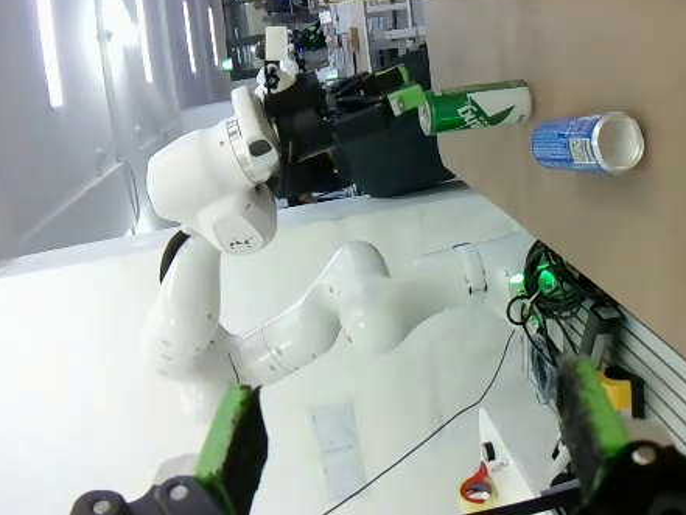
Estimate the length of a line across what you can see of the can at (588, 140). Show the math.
Physical size ~ 4.7 cm
Edge pixels: (588, 117), (588, 171)
Apparent size = 171 - 117 = 54 px
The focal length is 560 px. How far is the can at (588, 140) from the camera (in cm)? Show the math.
Distance = focal length * physical size / apparent size = 560 * 4.7 / 54 = 48.7 cm
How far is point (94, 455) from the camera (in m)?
2.00
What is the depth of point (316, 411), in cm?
216.3
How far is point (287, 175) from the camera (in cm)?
62.8
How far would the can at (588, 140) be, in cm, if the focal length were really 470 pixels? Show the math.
Distance = focal length * physical size / apparent size = 470 * 4.7 / 54 = 40.9 cm
